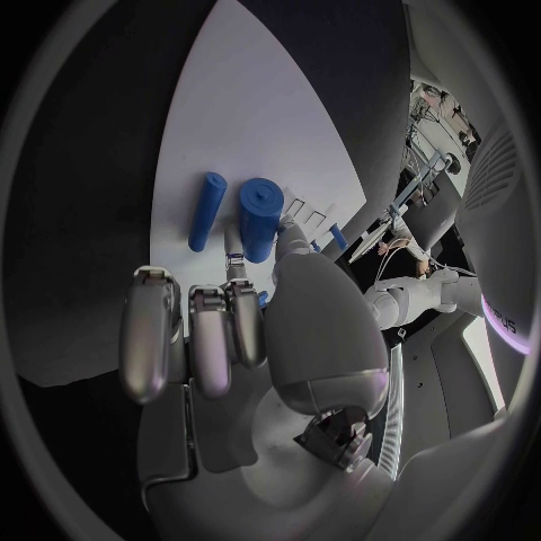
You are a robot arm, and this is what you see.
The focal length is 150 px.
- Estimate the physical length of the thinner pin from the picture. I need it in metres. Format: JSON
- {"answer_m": 0.051}
